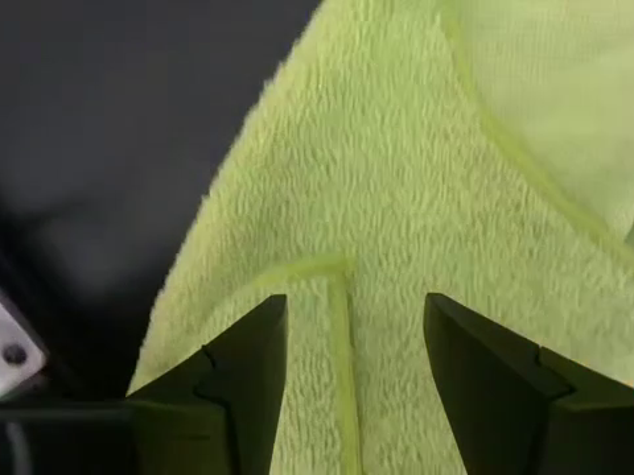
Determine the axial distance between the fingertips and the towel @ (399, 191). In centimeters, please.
4.6 cm

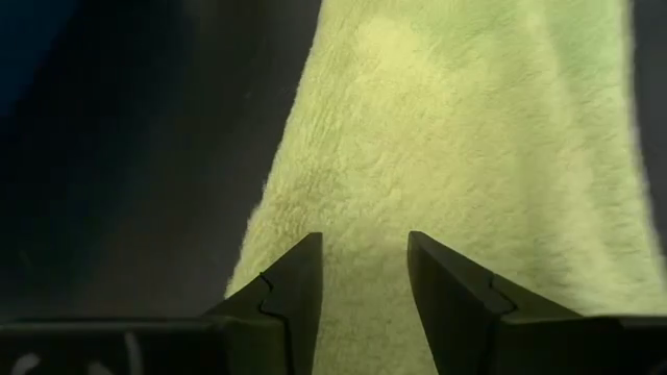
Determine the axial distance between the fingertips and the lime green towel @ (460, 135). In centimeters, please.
4.0 cm

